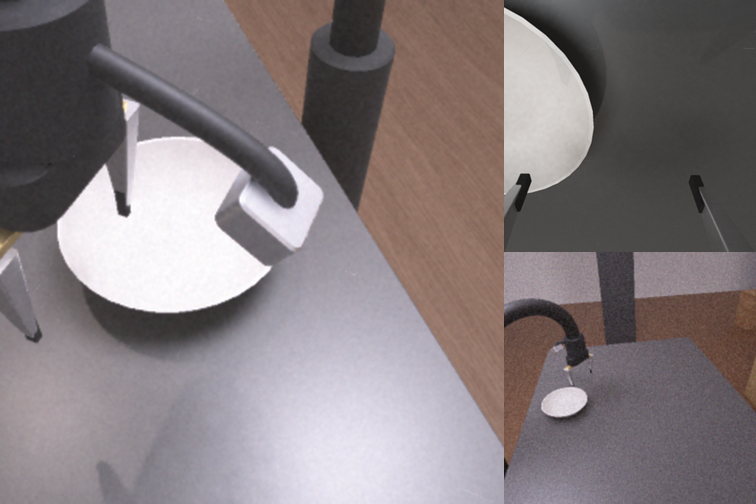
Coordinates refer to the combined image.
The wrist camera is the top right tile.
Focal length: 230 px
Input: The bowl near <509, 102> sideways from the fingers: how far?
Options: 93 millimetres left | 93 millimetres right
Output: 93 millimetres left
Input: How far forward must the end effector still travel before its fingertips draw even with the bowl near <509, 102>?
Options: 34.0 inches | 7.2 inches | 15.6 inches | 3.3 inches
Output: 3.3 inches
